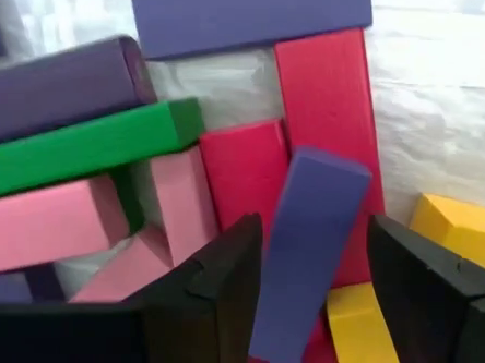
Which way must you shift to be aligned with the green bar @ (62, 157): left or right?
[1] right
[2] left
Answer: [2]
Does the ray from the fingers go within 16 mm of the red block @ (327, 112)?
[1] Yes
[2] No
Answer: [2]
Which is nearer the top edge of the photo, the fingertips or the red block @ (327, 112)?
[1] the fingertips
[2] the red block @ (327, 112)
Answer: [2]
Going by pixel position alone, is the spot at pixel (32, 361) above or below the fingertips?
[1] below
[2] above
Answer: [1]
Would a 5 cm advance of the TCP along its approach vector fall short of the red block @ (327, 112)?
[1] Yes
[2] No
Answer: [2]
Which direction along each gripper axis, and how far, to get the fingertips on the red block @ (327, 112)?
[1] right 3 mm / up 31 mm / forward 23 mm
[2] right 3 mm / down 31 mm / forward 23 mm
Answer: [1]
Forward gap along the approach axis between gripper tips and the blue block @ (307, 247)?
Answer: 9 mm
